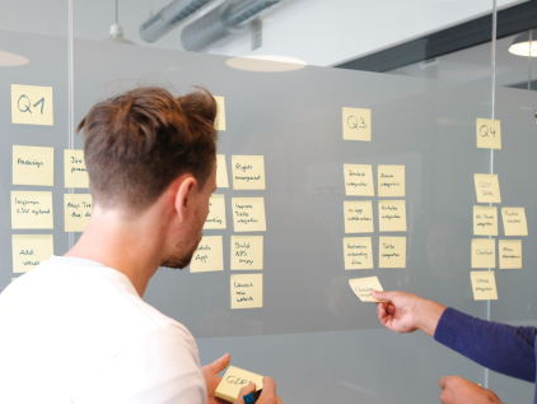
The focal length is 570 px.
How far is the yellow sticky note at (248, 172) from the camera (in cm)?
184.1
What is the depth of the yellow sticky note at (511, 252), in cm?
230.7
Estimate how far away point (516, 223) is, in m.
2.309
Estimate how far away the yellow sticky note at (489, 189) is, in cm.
225.6
